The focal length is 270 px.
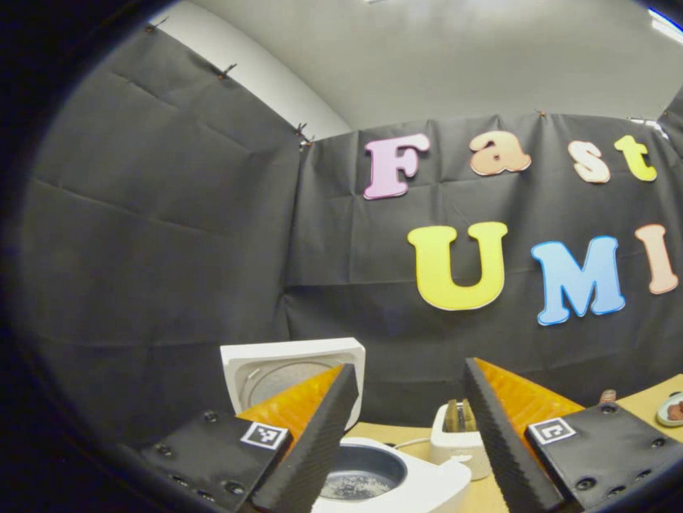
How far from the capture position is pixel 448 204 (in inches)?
34.97

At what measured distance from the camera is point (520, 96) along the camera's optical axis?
5.705 feet

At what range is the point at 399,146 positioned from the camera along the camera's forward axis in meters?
1.083

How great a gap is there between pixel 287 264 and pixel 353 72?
2419 millimetres

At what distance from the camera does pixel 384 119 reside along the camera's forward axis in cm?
279.2

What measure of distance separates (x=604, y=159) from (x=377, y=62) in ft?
7.621

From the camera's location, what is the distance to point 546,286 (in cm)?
64.3

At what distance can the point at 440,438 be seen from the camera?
1.259 ft

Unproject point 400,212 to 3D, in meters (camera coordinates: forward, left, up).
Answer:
(0.966, -0.223, 0.193)

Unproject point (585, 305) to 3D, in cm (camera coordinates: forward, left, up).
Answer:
(56.1, -78.1, -19.9)

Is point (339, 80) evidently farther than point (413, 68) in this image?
Yes

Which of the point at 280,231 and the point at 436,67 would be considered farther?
the point at 436,67

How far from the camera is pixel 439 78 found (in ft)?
6.353

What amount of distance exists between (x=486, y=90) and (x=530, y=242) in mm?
2376

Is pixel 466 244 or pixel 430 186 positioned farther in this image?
pixel 430 186

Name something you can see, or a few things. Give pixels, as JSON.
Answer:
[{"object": "glossy white rice cooker", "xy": [403, 496]}]

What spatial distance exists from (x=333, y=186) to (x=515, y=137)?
0.860 metres

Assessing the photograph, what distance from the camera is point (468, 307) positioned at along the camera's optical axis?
747 mm
